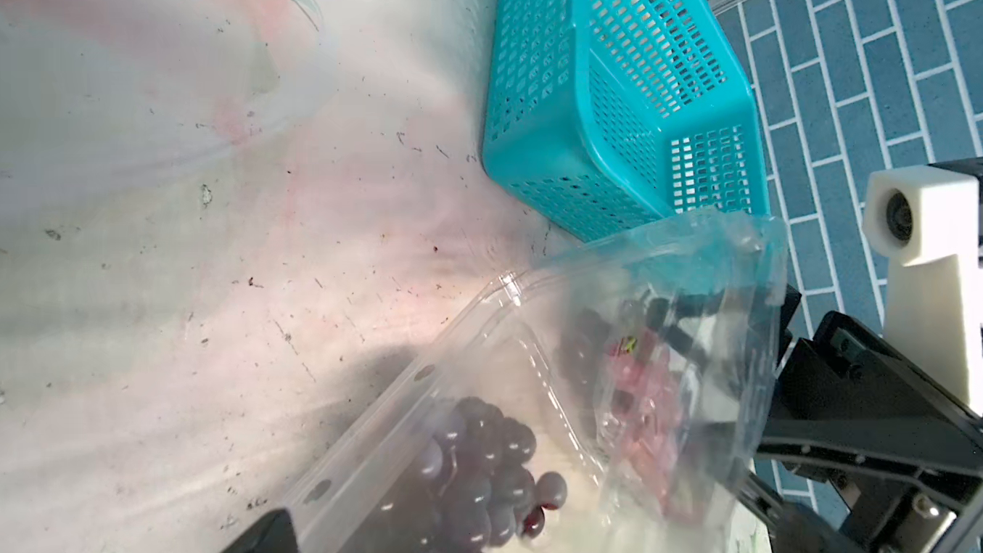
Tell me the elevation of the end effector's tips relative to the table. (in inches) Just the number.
5.9
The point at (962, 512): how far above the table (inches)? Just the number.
8.3
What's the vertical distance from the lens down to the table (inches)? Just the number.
8.5
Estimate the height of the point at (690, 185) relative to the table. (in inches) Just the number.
1.2
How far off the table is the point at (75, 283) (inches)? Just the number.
0.0
